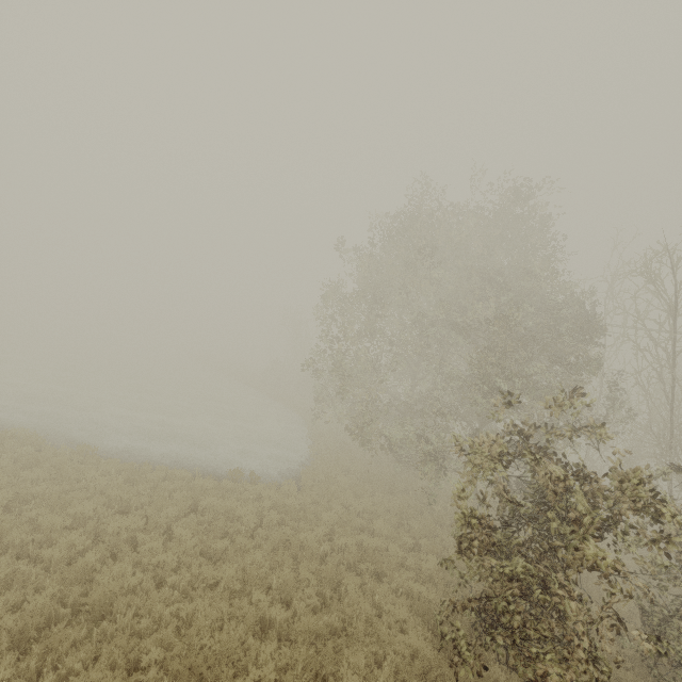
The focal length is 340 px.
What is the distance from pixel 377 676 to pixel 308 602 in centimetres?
213

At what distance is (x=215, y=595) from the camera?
7234 mm

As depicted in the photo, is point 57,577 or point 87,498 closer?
point 57,577

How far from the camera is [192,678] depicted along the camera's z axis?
5.27m

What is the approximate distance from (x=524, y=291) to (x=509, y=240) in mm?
4157

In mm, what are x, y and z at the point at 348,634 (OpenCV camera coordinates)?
(160, 5885, 6836)

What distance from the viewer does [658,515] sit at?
509 cm

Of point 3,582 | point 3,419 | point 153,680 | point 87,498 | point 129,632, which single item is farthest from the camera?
point 3,419

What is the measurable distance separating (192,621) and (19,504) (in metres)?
6.15

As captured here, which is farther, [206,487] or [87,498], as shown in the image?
[206,487]

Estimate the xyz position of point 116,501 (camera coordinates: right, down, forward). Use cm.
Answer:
(-636, 455, 966)

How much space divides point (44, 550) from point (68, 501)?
71.5 inches

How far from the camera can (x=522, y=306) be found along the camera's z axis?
13766mm

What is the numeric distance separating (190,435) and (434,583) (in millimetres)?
14293

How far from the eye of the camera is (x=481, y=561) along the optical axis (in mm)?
6145

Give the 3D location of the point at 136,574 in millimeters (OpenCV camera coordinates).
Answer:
(-4245, 4866, 7094)

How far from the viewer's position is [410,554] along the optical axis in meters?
10.6

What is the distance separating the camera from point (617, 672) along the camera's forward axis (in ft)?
24.6

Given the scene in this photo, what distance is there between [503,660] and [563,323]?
12143mm

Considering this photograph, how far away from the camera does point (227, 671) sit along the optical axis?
5379 mm

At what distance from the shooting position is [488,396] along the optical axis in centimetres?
1373

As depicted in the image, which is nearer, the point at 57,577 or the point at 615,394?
the point at 57,577

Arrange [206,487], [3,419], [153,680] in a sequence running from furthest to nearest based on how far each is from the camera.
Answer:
[3,419] → [206,487] → [153,680]
